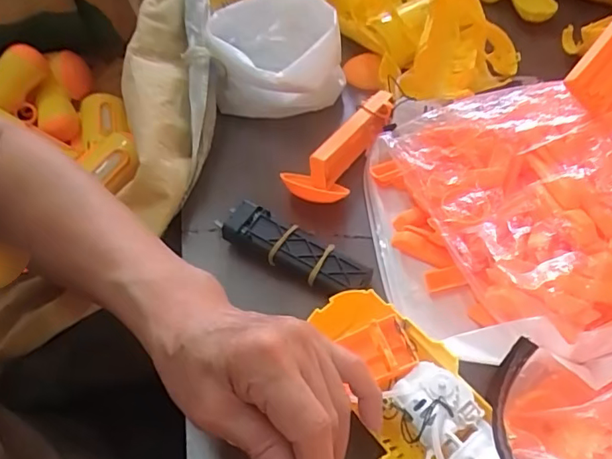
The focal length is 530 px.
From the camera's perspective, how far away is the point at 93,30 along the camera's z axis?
69.6 centimetres

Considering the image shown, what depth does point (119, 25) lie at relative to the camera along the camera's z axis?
0.670m

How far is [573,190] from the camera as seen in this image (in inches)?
12.73

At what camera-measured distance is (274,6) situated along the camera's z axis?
0.522 m

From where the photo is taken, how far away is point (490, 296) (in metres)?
0.326

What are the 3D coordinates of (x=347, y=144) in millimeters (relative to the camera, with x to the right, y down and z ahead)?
(34, -70, 437)

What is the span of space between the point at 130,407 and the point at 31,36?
47.0 cm

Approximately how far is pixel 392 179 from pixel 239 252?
13.9cm

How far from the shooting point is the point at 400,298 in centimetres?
37.4

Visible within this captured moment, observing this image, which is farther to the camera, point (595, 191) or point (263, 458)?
point (595, 191)

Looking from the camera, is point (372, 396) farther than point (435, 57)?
No

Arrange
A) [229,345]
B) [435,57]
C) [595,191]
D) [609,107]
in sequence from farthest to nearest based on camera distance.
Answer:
[435,57]
[609,107]
[595,191]
[229,345]

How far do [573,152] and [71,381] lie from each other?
455 millimetres

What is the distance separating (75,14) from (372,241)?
1.679 ft

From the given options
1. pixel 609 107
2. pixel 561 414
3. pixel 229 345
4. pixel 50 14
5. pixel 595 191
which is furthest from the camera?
pixel 50 14

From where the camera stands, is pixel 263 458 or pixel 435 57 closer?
pixel 263 458

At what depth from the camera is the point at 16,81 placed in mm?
645

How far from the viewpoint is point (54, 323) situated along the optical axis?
1.228 feet

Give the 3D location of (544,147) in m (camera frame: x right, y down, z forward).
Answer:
(0.163, -0.056, 0.353)

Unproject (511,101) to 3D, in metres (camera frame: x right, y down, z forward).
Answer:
(0.155, -0.097, 0.390)

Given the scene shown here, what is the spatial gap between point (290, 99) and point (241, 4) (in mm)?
139

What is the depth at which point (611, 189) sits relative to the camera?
11.97 inches

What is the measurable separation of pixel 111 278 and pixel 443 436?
0.195 m
